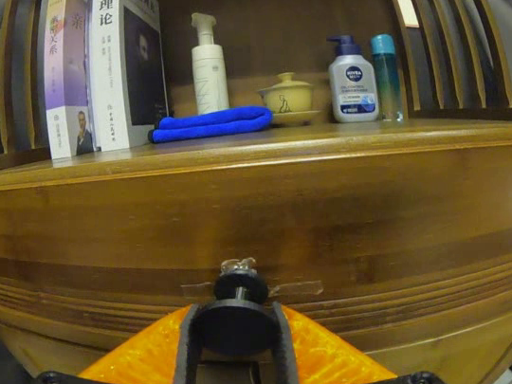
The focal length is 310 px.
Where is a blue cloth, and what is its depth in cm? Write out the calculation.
Location: (246, 118)
Endpoints: (152, 130), (271, 116)
Apparent size = √((271 - 152)² + (130 - 116)²) = 120 px
Physical size ≈ 13.5 cm
Depth = focal length · physical size / apparent size = 310 · 13.5 / 120 = 34.9 cm
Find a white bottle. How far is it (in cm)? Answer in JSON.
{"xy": [208, 52], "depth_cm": 37.3}
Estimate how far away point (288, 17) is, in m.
0.446
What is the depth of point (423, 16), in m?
0.325
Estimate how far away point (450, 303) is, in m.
0.148
